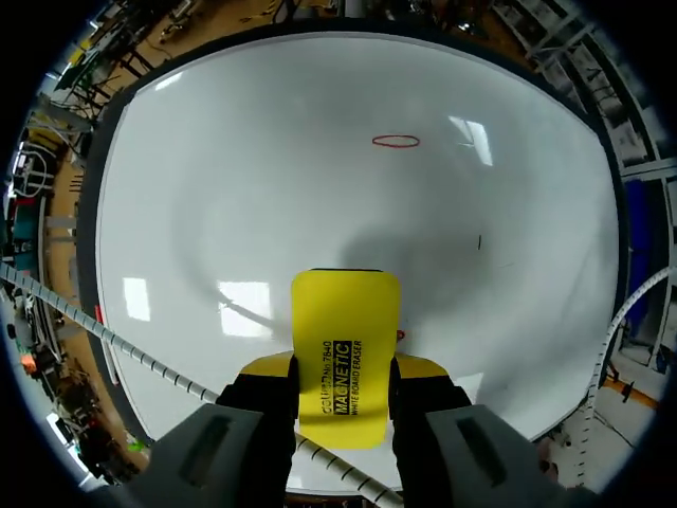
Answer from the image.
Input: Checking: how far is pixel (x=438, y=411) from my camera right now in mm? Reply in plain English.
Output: Around 54 millimetres.
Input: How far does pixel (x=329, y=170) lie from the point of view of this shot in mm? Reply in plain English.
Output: I'd say 160 millimetres.
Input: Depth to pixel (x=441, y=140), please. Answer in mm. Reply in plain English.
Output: Depth: 160 millimetres.
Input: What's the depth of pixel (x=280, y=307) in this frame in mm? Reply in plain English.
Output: It's roughly 164 millimetres from the lens.
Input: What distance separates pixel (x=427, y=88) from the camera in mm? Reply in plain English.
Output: Somewhere near 157 millimetres.
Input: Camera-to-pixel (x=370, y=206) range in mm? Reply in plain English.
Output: About 162 millimetres.
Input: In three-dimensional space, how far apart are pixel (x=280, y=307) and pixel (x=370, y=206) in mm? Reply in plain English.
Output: Close to 102 millimetres.
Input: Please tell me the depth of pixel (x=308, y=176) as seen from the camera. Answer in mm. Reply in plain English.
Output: Pixel (x=308, y=176) sits about 160 millimetres away.
